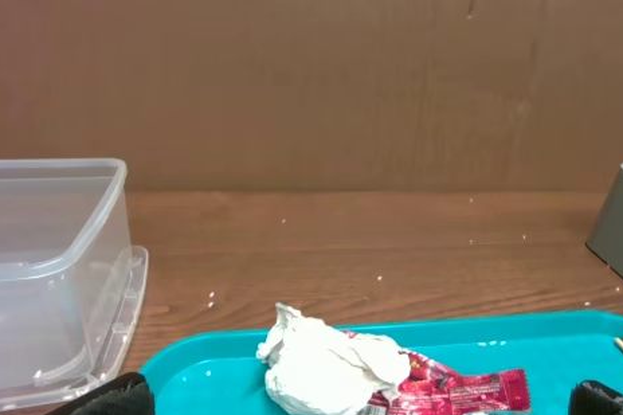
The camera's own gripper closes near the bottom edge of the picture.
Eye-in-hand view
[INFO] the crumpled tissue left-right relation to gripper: left
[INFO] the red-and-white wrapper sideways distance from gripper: 6.0 cm to the right
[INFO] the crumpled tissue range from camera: 27.0 cm
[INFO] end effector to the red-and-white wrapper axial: 13.8 cm
